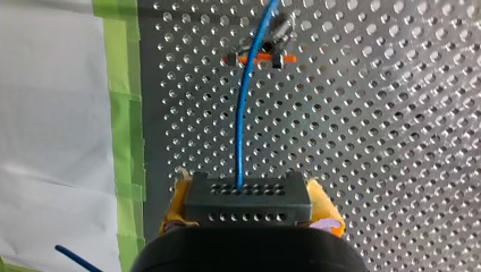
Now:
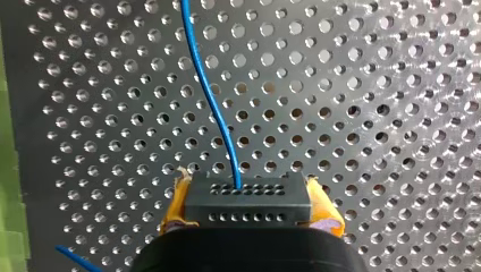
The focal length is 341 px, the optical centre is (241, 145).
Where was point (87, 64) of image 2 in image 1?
[196, 94]
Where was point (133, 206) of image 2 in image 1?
hidden
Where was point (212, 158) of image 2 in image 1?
[270, 162]
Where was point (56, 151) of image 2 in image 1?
[169, 142]
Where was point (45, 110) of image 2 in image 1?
[165, 117]
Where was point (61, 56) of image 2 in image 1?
[180, 86]
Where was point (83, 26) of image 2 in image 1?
[197, 70]
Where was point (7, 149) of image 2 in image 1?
[138, 136]
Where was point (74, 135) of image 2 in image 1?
[182, 135]
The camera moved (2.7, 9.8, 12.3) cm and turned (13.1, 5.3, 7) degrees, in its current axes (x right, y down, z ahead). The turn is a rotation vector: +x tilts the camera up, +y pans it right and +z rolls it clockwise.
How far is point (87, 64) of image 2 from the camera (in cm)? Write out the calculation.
Match in image 1: (196, 94)
Lens distortion: small
Without the rotation = (196, 94) rotated by (-13.1, -5.3, -7) degrees = (163, 180)
Parallax in y = 180 − 64 = 116 px
Pixels from centre = 180 − 145 = 35 px
Depth = (focal length × move down − pixels from centre × move ahead) / parallax = (341 × 9.8 − 35 × 12.3) / 116 = (3341.8 − 430.5) / 116 = 2911.3 / 116 = 25.1 cm
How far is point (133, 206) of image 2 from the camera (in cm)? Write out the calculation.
Match in image 1: hidden, so can't triangulate
Depth ≈ 27.7 cm
